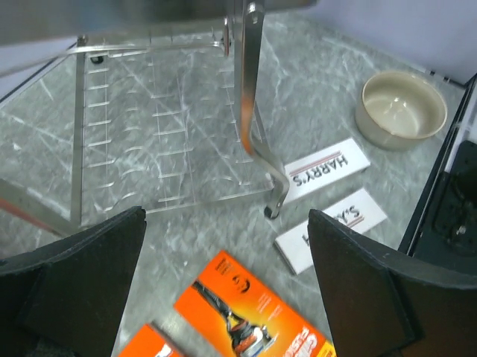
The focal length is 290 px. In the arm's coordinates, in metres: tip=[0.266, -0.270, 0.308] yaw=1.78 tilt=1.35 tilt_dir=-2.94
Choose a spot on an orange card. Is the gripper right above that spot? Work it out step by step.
Orange card: at (227, 304)
Spot straight below the gripper: (227, 284)
Error right in the picture ~ 0.001 m
Error up in the picture ~ -0.025 m
Picture right, in the arm's axes = (cos(yaw), sin(yaw)) = (cos(1.78), sin(1.78)) = (-0.208, 0.978)
Picture up, in the arm's axes = (-sin(yaw), cos(yaw)) = (-0.978, -0.208)
Move = error right * picture right + error up * picture up = 0.001 * (-0.208, 0.978) + (-0.025) * (-0.978, -0.208) = (0.024, 0.006) m
Target = tip + move = (0.266, -0.270) + (0.024, 0.006) = (0.290, -0.264) m
Length of the move = sqrt(0.024**2 + 0.006**2) = 0.025 m
Lined up (within 0.02 m)? 0.025 >= 0.02, so no
